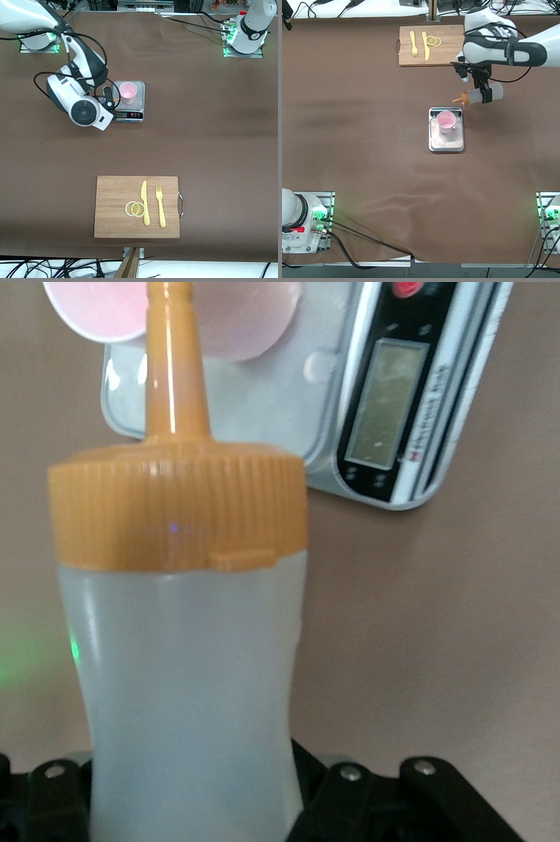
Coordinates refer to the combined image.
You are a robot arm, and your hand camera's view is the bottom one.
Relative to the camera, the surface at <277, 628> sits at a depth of 25.6 cm.
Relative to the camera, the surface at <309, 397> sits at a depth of 20.9 cm.
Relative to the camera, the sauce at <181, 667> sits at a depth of 7.5 cm.
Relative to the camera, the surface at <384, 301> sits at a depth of 19.8 cm.
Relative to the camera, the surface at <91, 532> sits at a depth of 7.1 cm.
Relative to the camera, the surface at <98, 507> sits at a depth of 7.0 cm.
